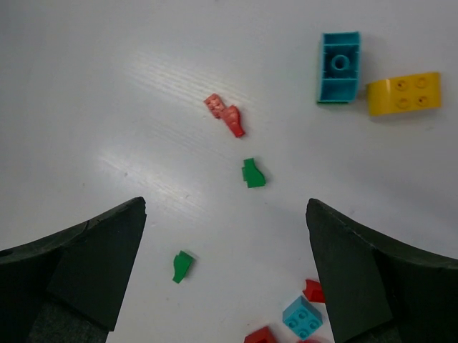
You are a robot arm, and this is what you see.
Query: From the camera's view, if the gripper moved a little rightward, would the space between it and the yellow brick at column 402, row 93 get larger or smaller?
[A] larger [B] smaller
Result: B
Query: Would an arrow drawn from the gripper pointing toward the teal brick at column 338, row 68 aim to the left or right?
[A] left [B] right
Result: B
